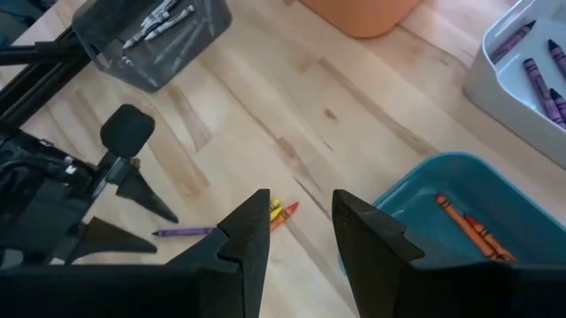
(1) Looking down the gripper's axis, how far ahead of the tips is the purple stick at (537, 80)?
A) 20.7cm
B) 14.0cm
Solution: A)
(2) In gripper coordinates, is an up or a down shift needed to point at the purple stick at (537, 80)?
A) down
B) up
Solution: B)
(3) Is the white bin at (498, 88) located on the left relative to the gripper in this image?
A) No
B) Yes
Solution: A)
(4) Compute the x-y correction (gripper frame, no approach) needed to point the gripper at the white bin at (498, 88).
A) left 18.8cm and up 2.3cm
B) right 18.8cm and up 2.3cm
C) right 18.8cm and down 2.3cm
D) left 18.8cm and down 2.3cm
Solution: B)
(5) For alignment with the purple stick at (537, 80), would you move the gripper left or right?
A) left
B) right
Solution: B)
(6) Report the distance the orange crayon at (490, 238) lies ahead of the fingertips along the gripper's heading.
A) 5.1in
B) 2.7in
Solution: A)
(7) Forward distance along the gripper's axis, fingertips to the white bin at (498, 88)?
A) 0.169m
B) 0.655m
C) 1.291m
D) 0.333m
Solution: A)
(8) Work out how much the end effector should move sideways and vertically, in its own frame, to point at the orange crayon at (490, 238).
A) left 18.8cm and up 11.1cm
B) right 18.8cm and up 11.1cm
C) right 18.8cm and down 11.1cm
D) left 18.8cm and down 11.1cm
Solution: C)
